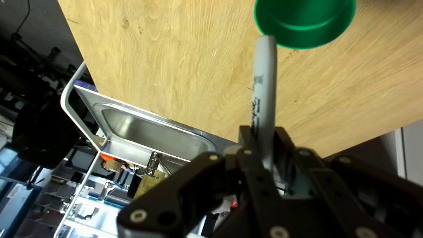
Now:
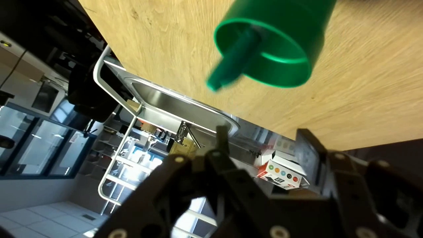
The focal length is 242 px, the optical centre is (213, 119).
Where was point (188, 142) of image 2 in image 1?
[159, 174]
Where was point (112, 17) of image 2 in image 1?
[98, 28]
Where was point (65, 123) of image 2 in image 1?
[4, 175]
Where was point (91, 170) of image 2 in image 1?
[33, 229]
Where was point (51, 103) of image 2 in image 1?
out of view
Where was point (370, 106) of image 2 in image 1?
[348, 102]
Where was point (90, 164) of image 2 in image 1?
[32, 222]
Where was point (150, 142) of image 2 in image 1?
[107, 189]
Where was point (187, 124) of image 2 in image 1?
[158, 154]
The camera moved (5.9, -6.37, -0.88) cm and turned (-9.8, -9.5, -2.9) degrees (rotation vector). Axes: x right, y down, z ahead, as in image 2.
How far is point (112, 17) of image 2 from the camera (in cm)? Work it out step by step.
In image 1: (98, 28)
Lens distortion: small
With the camera's turn undone = (98, 28) rotated by (9.8, 9.5, 2.9) degrees = (143, -20)
Shift in y = -20 - 17 = -37 px
Pixels from centre = -20 - 119 = -139 px
Depth = (focal length × move down - pixels from centre × move ahead) / shift = (242 × (-6.37) - (-139) × (-0.88)) / (-37) = (-1541.54 - 122.32) / (-37) = -1663.86 / (-37) = 45.0 cm
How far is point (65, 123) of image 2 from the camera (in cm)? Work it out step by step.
In image 1: (4, 175)
Lens distortion: small
With the camera's turn undone = (4, 175) rotated by (9.8, 9.5, 2.9) degrees = (68, 120)
Shift in x = 68 - 65 = 3 px, too small to triangulate
Depth by eye ≈ 506.0 cm
